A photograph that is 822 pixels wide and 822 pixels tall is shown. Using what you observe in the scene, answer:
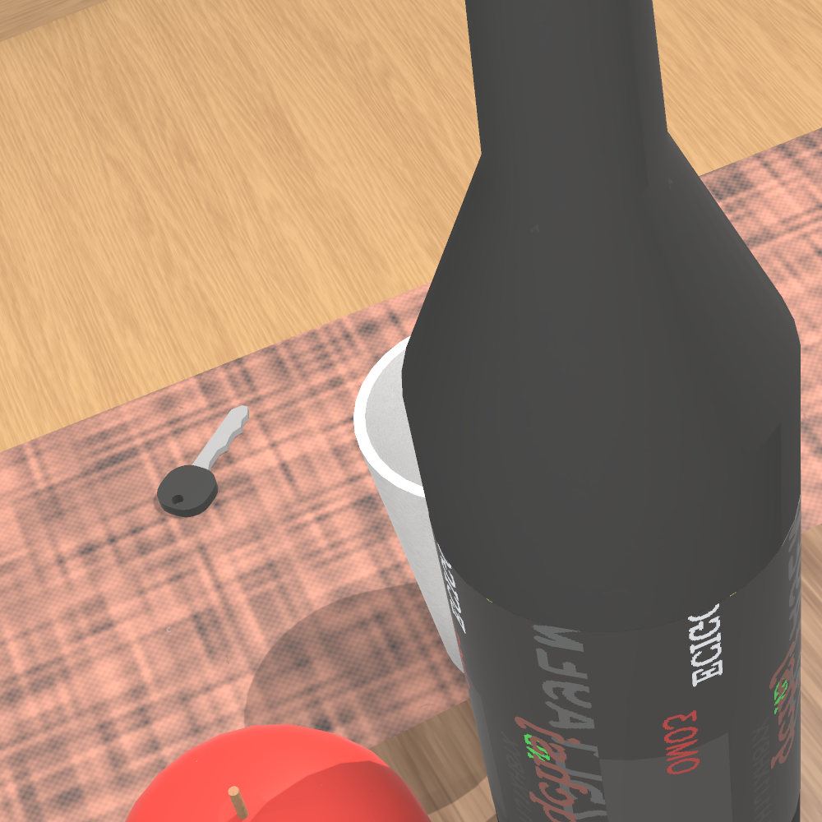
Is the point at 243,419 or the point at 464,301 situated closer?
the point at 464,301

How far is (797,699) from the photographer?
0.419m

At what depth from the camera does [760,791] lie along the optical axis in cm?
41.7

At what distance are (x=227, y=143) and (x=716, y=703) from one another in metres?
1.534

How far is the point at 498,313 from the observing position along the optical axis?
323mm

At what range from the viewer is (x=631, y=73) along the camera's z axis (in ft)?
0.968

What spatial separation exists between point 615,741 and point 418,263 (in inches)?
52.26

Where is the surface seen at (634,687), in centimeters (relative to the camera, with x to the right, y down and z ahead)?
(4.4, 5.5, 37.1)

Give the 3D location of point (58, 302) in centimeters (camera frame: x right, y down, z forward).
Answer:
(-32.7, -10.1, 173.5)

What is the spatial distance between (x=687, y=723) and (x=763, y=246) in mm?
292

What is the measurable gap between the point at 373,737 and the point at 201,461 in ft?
0.405

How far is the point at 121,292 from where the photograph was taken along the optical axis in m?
1.732

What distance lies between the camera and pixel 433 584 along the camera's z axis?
1.640 feet

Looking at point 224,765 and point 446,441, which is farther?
point 224,765

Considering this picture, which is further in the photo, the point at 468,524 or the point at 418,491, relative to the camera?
the point at 418,491

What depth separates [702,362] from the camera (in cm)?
32.5

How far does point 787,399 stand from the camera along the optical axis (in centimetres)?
34.1

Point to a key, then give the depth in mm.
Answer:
(199, 475), 603 mm
